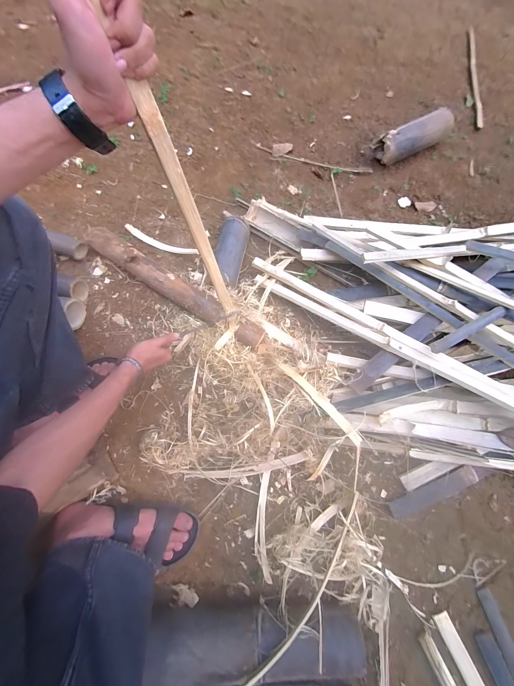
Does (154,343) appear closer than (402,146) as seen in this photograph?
Yes

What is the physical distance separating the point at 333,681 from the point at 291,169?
4.438 feet

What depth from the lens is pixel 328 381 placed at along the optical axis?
641 millimetres

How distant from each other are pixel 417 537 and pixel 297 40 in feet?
6.761

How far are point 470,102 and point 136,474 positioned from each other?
1.894m

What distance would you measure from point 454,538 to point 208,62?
191.3 cm

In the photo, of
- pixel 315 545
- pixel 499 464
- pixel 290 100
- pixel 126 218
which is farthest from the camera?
pixel 290 100

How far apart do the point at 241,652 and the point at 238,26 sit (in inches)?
86.36

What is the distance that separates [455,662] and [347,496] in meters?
0.349

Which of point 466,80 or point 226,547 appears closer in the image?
point 226,547

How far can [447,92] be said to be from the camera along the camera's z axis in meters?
1.078

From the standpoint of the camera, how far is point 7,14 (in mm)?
1067

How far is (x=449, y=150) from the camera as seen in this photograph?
98.3 cm

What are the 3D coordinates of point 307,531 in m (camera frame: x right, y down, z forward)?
(0.108, 0.400, 0.524)

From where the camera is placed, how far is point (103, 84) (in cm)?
23.7

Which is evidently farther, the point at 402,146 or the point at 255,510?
the point at 402,146

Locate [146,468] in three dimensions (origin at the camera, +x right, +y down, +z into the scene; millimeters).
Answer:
(-250, 283, 560)

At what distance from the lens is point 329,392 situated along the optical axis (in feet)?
2.081

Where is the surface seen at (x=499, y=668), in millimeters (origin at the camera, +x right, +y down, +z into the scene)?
(475, 639, 485)

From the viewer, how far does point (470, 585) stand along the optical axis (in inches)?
21.20

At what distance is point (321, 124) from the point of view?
1036mm

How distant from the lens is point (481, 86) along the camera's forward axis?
45.62 inches

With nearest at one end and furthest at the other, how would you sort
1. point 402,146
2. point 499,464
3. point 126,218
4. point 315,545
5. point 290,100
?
1. point 315,545
2. point 499,464
3. point 126,218
4. point 402,146
5. point 290,100
